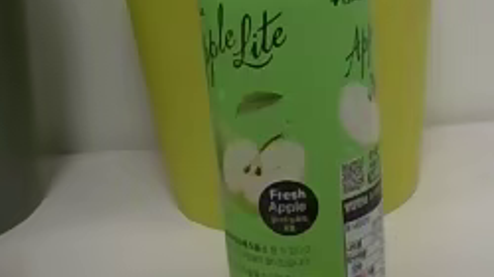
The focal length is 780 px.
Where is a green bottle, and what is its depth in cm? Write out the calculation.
Location: (287, 20)
Edges: (213, 110), (374, 98)
Size in pixels = sqrt((374 - 213)**2 + (110 - 98)**2) = 161 px
Actual size ~ 5.8 cm
Depth = focal length * actual size / size in pixels = 780 * 5.8 / 161 = 28.1 cm
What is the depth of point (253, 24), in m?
0.26
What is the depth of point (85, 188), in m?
0.55
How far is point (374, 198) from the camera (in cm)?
29.2
